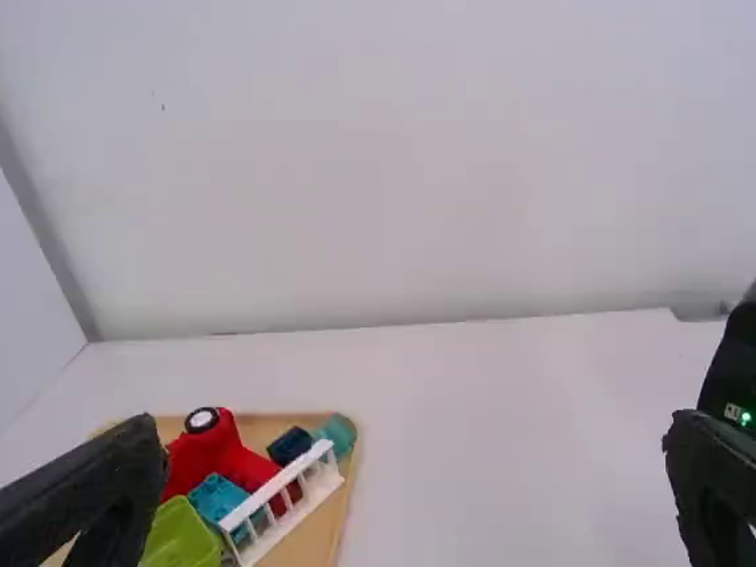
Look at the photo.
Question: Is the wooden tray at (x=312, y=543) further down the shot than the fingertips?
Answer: yes

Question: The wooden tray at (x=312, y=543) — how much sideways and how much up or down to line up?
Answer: 74 millimetres to the left and 283 millimetres down

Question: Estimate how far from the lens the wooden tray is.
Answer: 376 millimetres

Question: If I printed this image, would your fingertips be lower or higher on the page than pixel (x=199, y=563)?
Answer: higher

